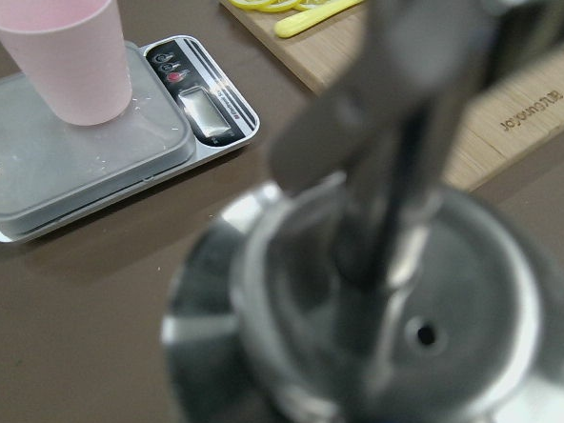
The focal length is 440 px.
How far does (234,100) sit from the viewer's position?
35.6 cm

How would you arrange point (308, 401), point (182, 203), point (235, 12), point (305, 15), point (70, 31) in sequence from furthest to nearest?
point (235, 12) → point (305, 15) → point (182, 203) → point (70, 31) → point (308, 401)

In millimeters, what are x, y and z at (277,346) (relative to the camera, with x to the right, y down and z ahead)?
(-1, 30, 97)

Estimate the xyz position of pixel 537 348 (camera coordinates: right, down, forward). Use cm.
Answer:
(5.6, 3.0, 9.5)

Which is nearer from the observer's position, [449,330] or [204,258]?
[449,330]

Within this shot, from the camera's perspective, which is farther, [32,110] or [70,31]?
[32,110]

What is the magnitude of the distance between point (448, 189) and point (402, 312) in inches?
1.66

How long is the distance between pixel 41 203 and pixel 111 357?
4.26 inches

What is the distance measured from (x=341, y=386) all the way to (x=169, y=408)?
191 mm

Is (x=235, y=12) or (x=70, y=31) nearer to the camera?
(x=70, y=31)

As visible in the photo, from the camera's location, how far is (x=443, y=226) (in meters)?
0.115

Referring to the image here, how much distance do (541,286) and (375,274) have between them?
42 mm

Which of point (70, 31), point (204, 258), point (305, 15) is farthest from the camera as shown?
point (305, 15)

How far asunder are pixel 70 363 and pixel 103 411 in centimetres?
3.7

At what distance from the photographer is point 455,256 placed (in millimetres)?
109

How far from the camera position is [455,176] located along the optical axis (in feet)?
1.041

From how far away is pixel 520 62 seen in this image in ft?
0.205

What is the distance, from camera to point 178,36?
1.326ft

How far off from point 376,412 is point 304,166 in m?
0.051

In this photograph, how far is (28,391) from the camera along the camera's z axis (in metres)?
0.256

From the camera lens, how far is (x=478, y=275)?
0.106 meters

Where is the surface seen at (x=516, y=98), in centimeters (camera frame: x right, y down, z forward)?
(19.2, -9.2, 35.8)

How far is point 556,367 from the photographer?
0.310 ft
